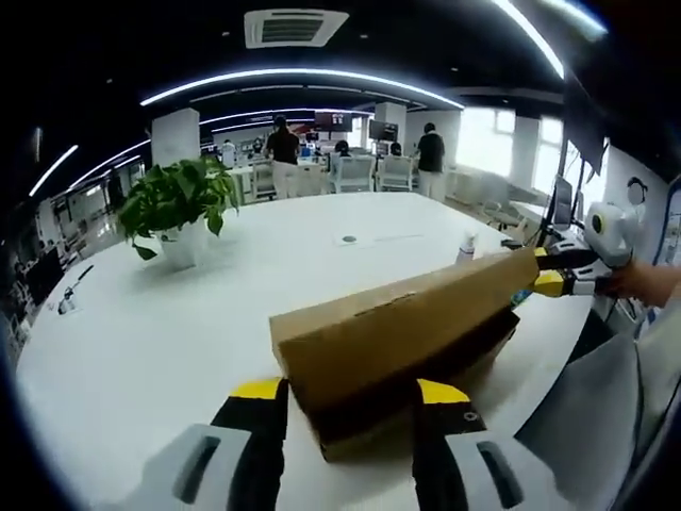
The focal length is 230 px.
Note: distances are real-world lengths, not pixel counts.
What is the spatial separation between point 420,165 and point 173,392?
373.7 cm

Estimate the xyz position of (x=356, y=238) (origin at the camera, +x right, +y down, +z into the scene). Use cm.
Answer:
(1.7, -11.2, 64.6)

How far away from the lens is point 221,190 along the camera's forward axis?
0.484m

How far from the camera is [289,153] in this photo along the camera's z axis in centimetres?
241.1

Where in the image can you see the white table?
(160, 330)

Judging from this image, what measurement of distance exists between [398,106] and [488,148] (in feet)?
8.791

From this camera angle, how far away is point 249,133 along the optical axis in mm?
5089

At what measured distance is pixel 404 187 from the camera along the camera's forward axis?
3.217m

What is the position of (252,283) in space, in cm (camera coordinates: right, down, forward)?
(-21.0, 1.3, 44.8)

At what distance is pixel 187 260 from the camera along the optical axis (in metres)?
0.483

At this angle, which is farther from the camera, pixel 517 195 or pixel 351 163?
pixel 517 195

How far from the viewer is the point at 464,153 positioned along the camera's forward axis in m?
4.088

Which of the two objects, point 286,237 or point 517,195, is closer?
point 286,237

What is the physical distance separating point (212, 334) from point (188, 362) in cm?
6.8

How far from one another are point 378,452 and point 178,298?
479 millimetres

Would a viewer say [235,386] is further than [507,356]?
No

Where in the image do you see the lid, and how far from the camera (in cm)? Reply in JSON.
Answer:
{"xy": [394, 325], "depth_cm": 11.6}

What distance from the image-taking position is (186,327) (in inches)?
12.74

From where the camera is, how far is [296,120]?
17.240ft
